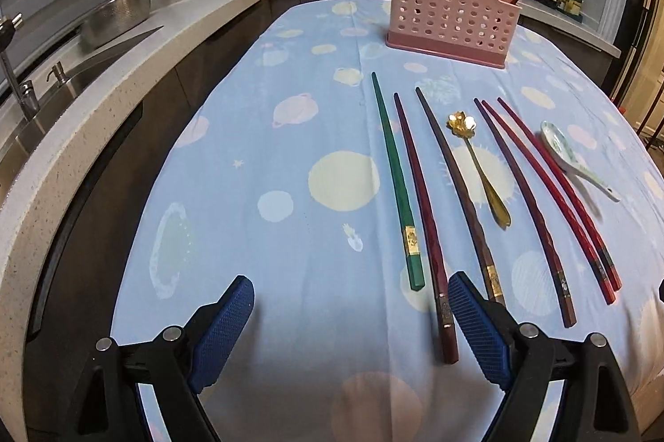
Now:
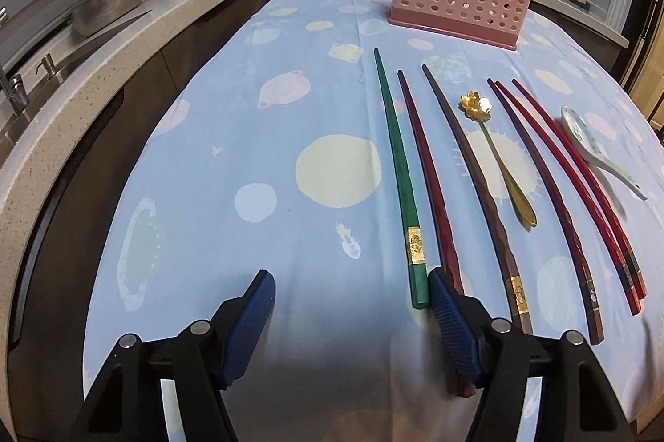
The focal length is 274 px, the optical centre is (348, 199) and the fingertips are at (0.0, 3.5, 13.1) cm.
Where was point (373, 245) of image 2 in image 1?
[373, 240]
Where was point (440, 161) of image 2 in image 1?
[429, 173]
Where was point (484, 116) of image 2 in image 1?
[469, 133]
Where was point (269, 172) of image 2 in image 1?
[284, 182]
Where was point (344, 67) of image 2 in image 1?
[347, 90]
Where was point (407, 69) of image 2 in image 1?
[403, 91]
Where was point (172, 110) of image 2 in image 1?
[192, 126]
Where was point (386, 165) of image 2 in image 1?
[384, 177]
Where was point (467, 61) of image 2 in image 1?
[457, 82]
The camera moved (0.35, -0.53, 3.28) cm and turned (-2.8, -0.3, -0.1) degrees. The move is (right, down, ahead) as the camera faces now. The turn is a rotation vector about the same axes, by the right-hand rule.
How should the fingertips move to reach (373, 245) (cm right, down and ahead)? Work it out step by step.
Match in image 1: (373, 240)
Lens distortion: small
Corrected for the turn = (373, 240) rotated by (2.8, 0.3, 0.1) degrees = (374, 226)
Disparity in y = 226 − 245 = -19 px
Pixels from centre = 226 − 199 = 27 px
Depth = (focal length × move down − pixels from centre × move ahead) / disparity = (274 × (-0.53) − 27 × 3.28) / (-19) = (-145.22 − 88.56) / (-19) = -233.78 / (-19) = 12.3 cm
Right of the camera = (x − centre x) × depth / focal length = (373 − 348) × 12.3 / 274 = 1.1 cm
Down from the camera = (y − centre y) × depth / focal length = (245 − 199) × 12.3 / 274 = 2.1 cm
From the fingertips = (right, down, depth) − fingertips = (1.1, 2.1, 12.3) − (0.0, 3.5, 13.1) = (1.1, -1.4, -0.8) cm
Would the fingertips close on that exact spot? maybe
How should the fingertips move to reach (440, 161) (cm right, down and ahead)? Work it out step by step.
Match in image 1: (429, 173)
Lens distortion: small
Corrected for the turn = (429, 173) rotated by (2.8, 0.3, 0.1) degrees = (431, 160)
Disparity in x = 431 − 440 = -9 px, too small to triangulate
Depth by eye ≈ 16.2 cm
Right of the camera ≈ 5.7 cm
Down from the camera ≈ -2.3 cm
From the fingertips = (right, down, depth) − fingertips = (5.7, -2.3, 16.2) − (0.0, 3.5, 13.1) = (5.7, -5.8, 3.1) cm
Would the fingertips close on that exact spot? no
